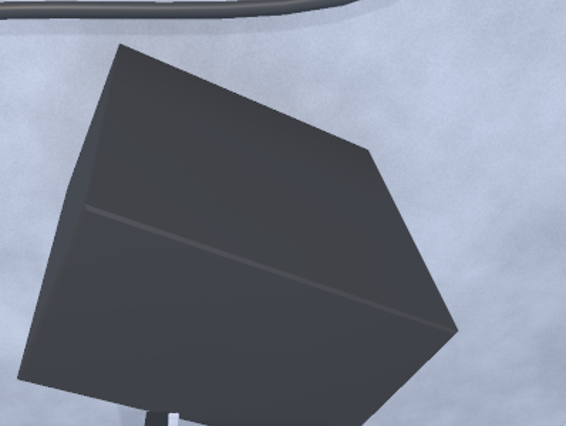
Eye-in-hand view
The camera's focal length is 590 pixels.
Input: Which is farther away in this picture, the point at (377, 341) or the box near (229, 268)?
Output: the point at (377, 341)
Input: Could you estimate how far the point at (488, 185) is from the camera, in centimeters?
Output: approx. 25.3 centimeters
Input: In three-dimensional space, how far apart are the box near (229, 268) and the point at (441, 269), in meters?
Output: approx. 0.166 meters
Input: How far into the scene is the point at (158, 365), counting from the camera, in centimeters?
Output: approx. 15.0 centimeters
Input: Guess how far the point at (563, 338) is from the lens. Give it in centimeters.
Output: approx. 31.6 centimeters
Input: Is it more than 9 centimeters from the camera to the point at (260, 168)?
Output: yes
